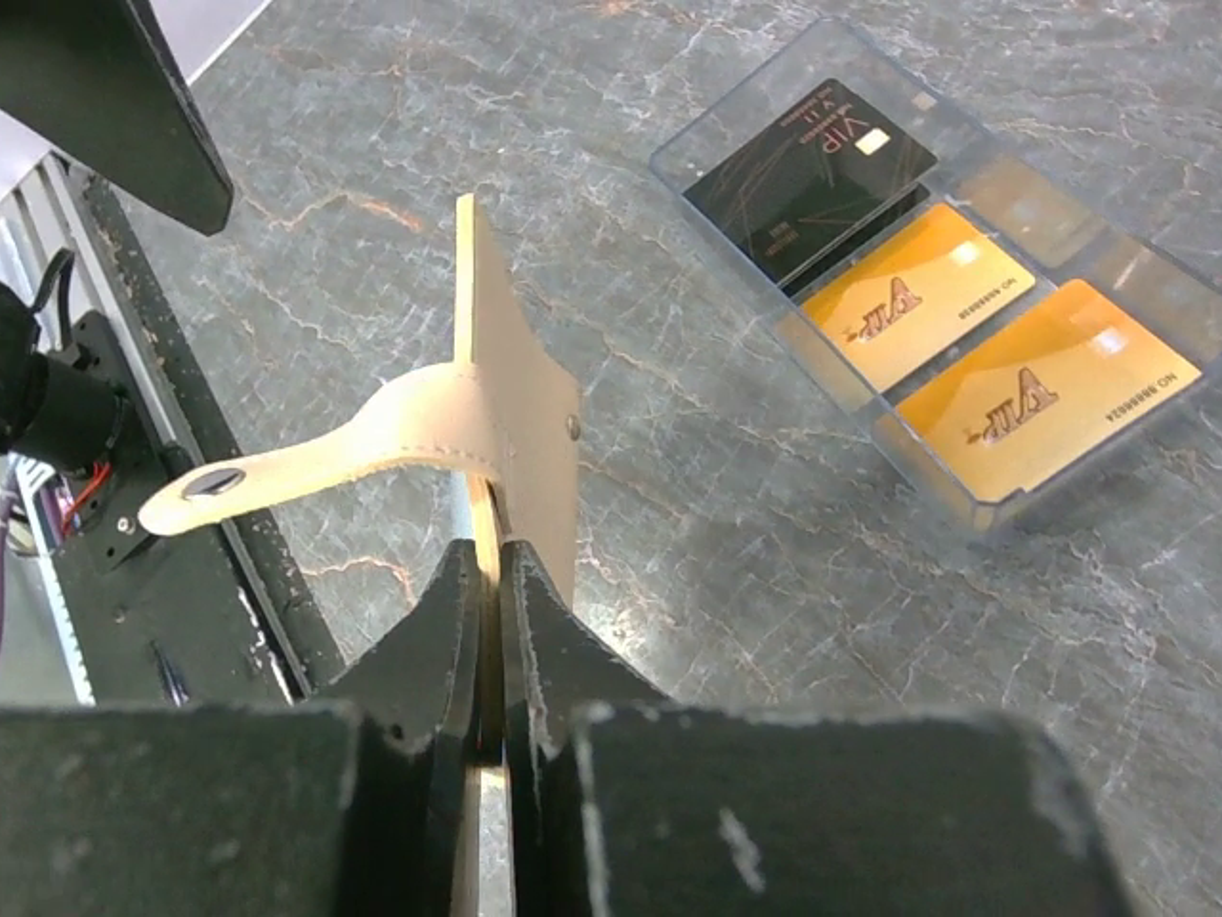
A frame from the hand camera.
[request] Which way does the tan leather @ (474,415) need to move relative to the camera to reach the black credit card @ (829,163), farther or closer?
[reply] Farther.
[request] For the tan leather, the stationary target, which direction must the black credit card be moved horizontally in the image?
[reply] Left.
[request] can you tell me if the black credit card is down or up from the tan leather in the picture?
[reply] Up.
[request] is the black credit card too wide for a gripper opening of 60 millimeters? Write 1 for yes and 0 for no.
[reply] 1
